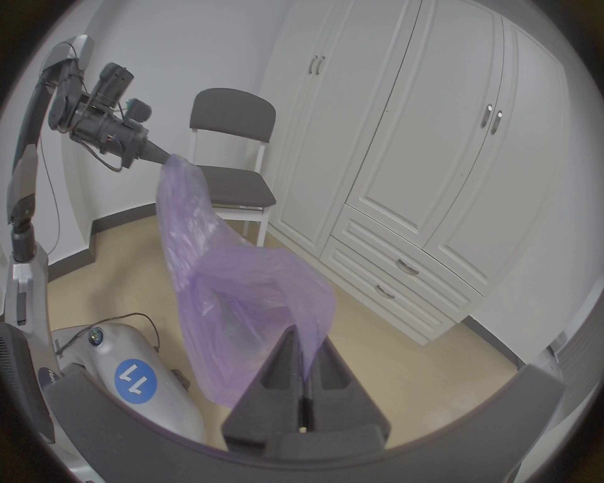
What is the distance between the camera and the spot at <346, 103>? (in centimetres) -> 57.0 cm.
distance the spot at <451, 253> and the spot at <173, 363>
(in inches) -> 43.7 in.
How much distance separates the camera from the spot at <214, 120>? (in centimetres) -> 56.3 cm.
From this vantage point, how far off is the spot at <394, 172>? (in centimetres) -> 57.1 cm.
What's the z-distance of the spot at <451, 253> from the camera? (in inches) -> 20.4 in.
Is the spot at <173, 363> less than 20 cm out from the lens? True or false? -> False.
